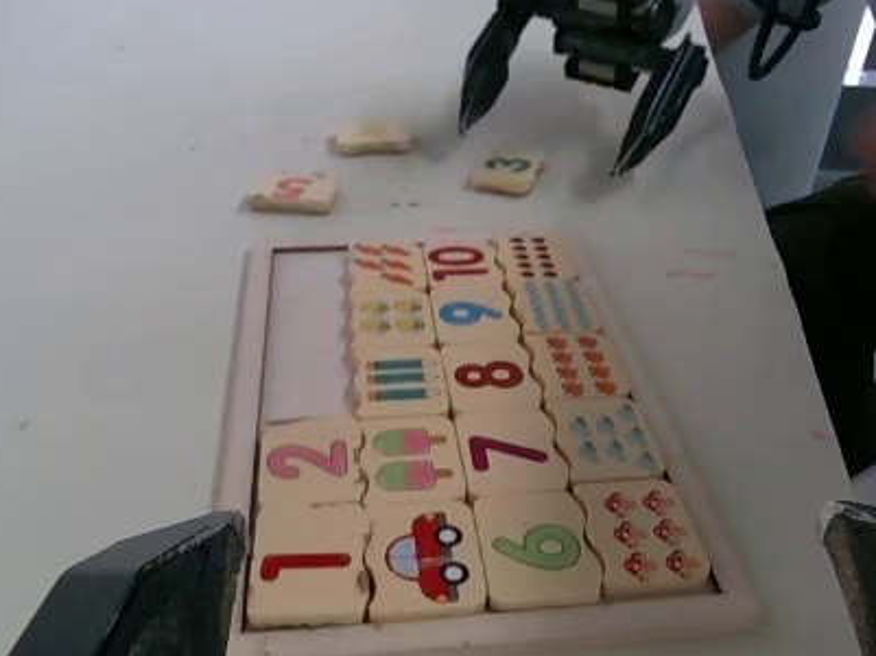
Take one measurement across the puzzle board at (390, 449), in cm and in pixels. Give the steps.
Physical size: about 13.3 cm
Endpoints: (218, 462), (674, 430)
Apparent size = sqrt((674 - 218)^2 + (462 - 430)^2) = 457 px
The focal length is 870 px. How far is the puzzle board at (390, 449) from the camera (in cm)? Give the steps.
Depth = focal length * physical size / apparent size = 870 * 13.3 / 457 = 25.3 cm
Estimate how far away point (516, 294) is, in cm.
30.8
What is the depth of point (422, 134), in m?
0.437
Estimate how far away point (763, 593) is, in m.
0.213
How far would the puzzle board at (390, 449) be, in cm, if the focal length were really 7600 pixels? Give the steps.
Depth = focal length * physical size / apparent size = 7600 * 13.3 / 457 = 221.2 cm
